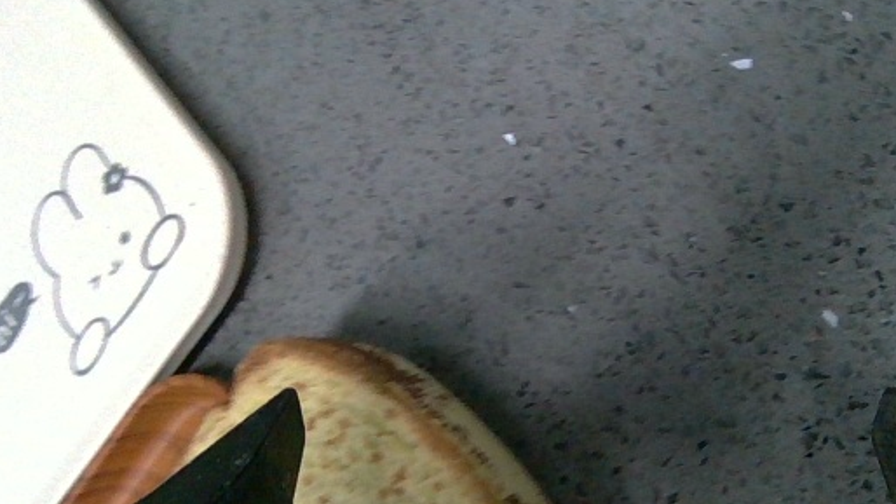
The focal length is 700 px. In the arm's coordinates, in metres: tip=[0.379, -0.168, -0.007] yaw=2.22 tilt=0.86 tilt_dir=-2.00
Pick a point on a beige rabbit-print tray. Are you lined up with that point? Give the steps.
Beige rabbit-print tray: pixel (103, 224)
Where the gripper would land if lowered straight down: (680, 403)
Error right in the picture ≈ -0.196 m
Error up in the picture ≈ 0.057 m
Picture right, in the arm's axes = (cos(yaw), sin(yaw)) = (cos(2.22), sin(2.22)) = (-0.605, 0.797)
Picture up, in the arm's axes = (-sin(yaw), cos(yaw)) = (-0.797, -0.605)
Move = error right × picture right + error up × picture up = -0.196 × (-0.605, 0.797) + 0.057 × (-0.797, -0.605) = (0.073, -0.191) m
Goal = tip + move = (0.379, -0.168) + (0.073, -0.191) = (0.452, -0.359) m
Length of the move = √(0.073² + (-0.191)²) = 0.204 m
Lined up (within 0.02 m)? 0.204 ≥ 0.02, so no
